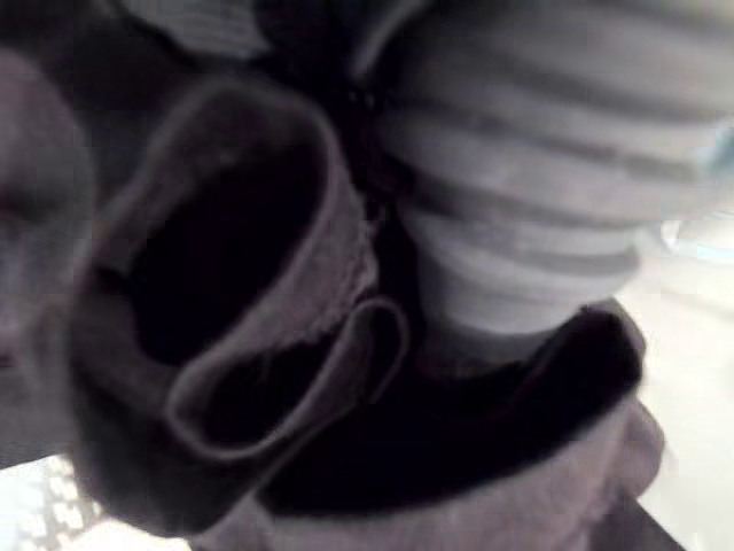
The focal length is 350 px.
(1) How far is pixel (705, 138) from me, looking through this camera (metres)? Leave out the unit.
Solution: 0.079
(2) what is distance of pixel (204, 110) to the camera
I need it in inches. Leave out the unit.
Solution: 2.4
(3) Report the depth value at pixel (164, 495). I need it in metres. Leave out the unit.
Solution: 0.066
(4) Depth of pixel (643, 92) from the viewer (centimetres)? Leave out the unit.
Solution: 7.3
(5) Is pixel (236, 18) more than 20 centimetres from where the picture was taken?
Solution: no
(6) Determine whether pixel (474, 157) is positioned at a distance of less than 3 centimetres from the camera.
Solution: no
